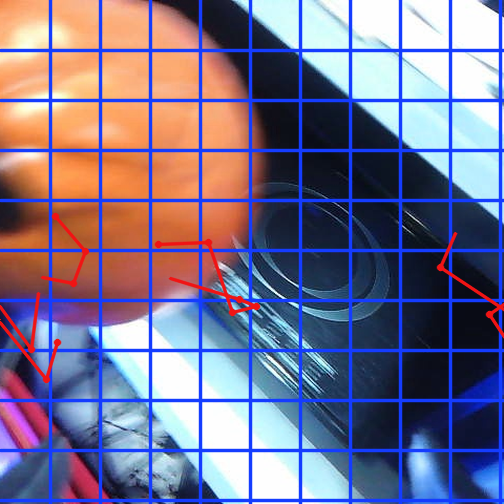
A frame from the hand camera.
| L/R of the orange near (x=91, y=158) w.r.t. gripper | Left. |
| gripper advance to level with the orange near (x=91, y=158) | 1.4 centimetres. |
